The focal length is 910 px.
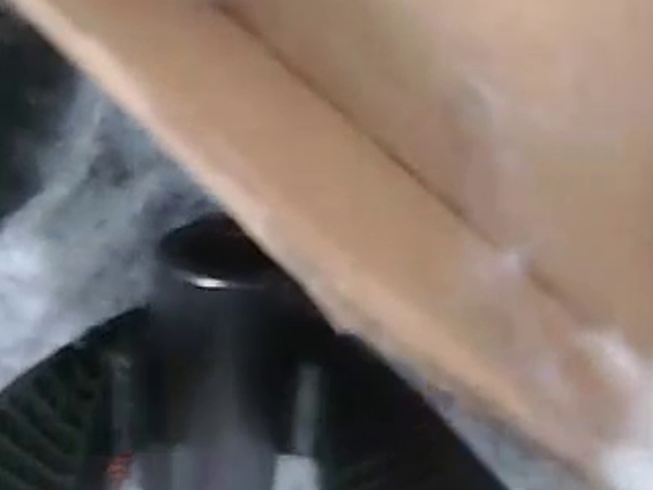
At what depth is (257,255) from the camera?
0.368ft

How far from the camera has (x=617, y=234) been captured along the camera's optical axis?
130mm

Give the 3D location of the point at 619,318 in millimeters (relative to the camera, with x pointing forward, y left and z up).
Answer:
(134, -41, -10)

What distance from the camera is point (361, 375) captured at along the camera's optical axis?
116 millimetres

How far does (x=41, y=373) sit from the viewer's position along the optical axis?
108 mm

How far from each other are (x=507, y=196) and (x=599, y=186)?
0.012m

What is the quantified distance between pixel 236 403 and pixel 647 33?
7.0 cm

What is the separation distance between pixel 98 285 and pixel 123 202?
0.013 meters

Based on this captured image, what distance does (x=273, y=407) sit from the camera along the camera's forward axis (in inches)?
4.60

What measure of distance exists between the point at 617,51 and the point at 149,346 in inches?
2.78

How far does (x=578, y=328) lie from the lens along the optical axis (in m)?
0.134

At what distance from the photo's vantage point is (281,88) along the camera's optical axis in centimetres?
11.5

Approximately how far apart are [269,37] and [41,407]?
0.054 m

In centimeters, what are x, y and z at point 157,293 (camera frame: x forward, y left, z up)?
(10.9, 2.0, -0.6)

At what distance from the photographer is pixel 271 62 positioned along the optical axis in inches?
4.66

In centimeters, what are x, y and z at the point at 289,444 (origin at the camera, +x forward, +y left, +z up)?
(11.9, 0.5, -2.5)

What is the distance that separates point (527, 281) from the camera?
13.1 centimetres

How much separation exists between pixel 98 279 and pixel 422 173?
4.7cm

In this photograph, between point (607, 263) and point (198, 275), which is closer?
point (198, 275)
